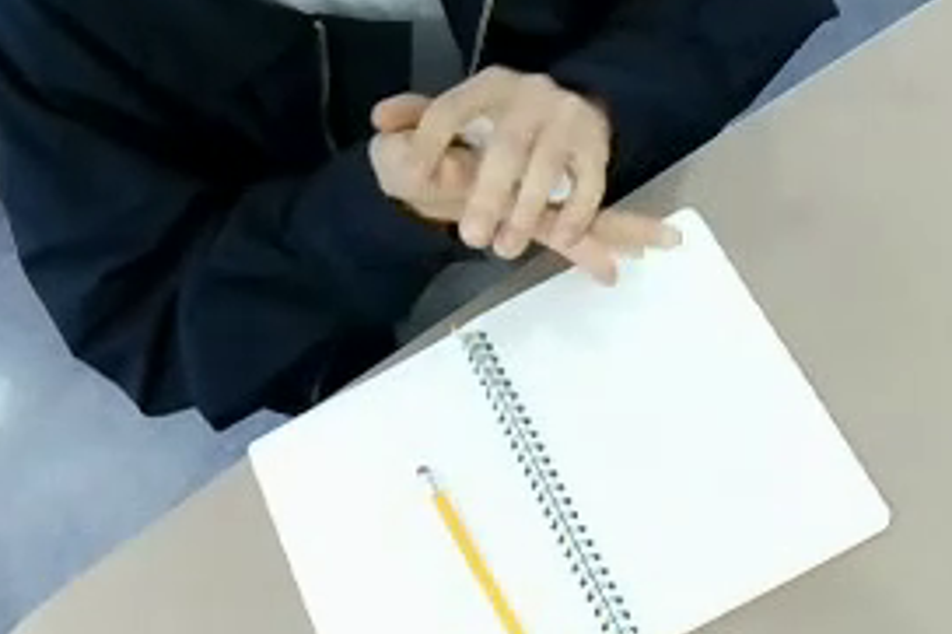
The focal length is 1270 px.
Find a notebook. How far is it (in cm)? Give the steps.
Pixel: (642, 460)
Endpoints: (312, 621), (793, 364)
Apparent size = √((793 − 312)² + (621 − 364)²) = 545 px
Actual size ≈ 28.0 cm
Depth = focal length × actual size / apparent size = 1270 × 28.0 / 545 = 65.2 cm
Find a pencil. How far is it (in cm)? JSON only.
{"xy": [477, 565], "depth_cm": 63.3}
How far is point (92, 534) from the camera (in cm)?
173.4
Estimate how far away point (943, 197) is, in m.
0.657
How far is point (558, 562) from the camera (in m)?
0.625
